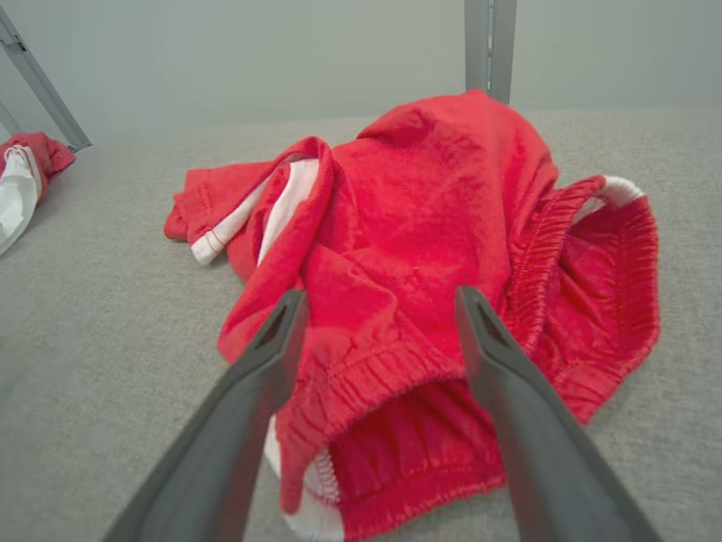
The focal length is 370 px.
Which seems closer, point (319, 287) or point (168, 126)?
point (319, 287)

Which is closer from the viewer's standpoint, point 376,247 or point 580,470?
point 580,470

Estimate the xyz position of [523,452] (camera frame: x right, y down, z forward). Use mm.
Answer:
(29, 32, 65)

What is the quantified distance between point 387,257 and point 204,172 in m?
0.16

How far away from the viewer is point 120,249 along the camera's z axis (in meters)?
0.28

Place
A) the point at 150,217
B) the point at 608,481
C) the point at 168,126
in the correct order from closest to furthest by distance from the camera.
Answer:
the point at 608,481 < the point at 150,217 < the point at 168,126

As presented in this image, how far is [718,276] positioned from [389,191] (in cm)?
16.0

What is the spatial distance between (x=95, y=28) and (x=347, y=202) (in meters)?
0.87

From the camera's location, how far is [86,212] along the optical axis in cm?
33.6

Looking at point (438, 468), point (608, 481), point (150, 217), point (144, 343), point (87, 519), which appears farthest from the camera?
point (150, 217)

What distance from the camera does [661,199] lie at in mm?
205

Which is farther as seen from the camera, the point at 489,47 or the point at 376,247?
the point at 489,47

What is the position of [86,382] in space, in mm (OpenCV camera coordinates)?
(-146, 60, 197)

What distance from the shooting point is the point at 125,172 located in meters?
0.39

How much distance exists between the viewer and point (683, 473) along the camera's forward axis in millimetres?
117

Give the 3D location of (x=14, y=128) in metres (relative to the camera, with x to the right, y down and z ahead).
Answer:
(-0.792, -0.327, 0.828)

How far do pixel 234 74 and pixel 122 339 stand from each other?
2.199 ft

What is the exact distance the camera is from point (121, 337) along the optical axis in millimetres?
212

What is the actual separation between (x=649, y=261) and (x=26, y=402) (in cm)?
31.2

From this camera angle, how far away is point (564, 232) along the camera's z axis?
14.6 cm

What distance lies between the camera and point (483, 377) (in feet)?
0.27

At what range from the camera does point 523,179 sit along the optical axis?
177 mm

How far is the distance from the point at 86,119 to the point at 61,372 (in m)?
0.97
